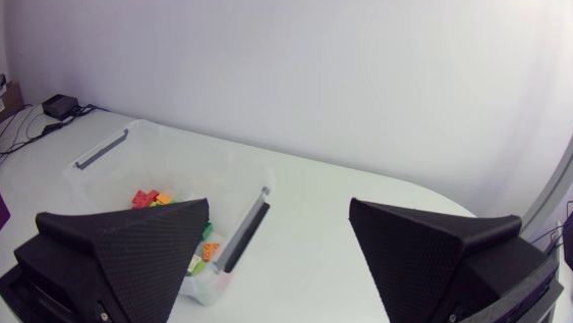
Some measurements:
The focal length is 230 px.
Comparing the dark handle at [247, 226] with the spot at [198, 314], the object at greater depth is the spot at [198, 314].
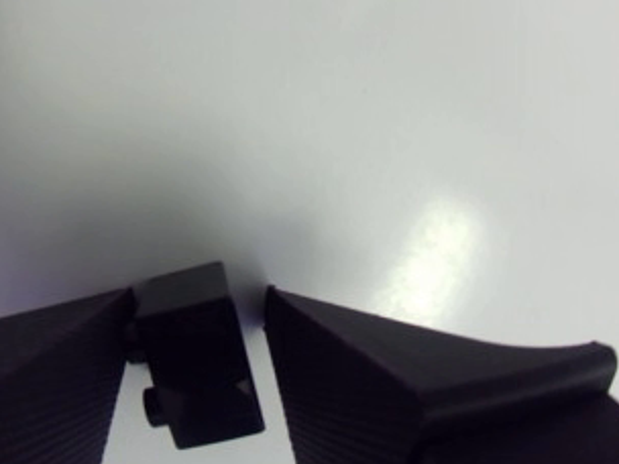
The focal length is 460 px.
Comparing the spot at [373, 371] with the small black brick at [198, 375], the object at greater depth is the small black brick at [198, 375].
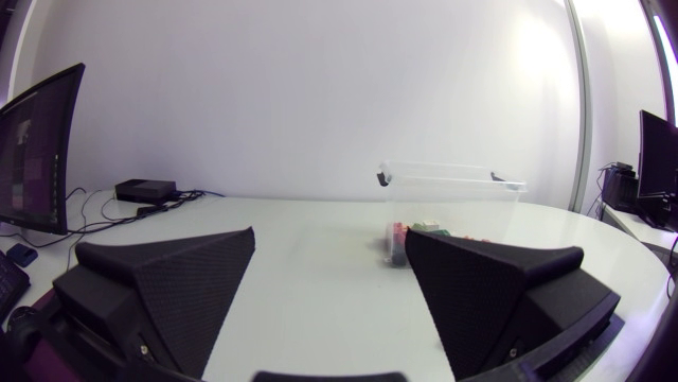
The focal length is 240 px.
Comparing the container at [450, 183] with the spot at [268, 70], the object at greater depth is the spot at [268, 70].
